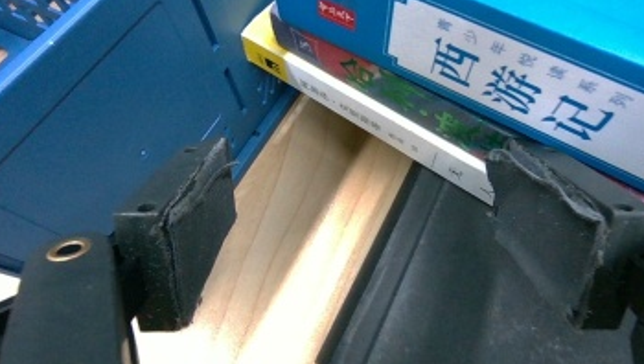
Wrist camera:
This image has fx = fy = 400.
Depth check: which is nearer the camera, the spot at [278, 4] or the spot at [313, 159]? The spot at [278, 4].
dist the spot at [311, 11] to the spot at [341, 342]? About 9.0 centimeters.
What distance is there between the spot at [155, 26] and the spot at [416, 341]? About 10.9 centimeters.
